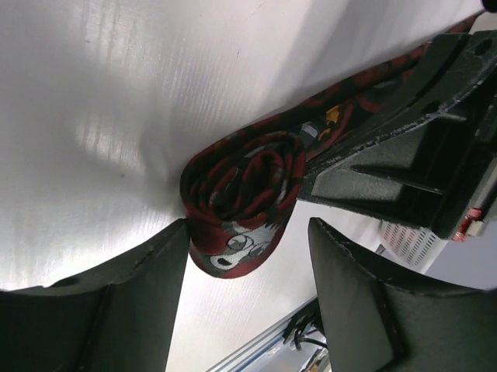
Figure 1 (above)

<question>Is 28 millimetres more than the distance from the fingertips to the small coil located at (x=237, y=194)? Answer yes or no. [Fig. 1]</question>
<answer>yes</answer>
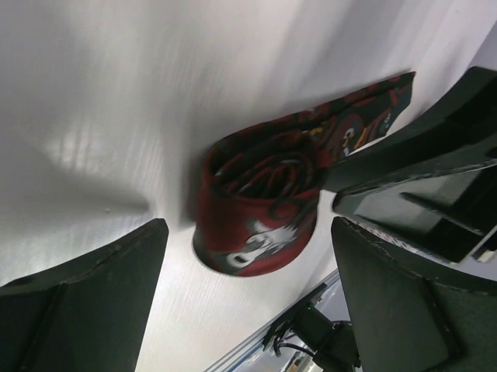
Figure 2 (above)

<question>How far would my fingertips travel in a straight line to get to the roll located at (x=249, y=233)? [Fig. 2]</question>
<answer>approximately 9 millimetres</answer>
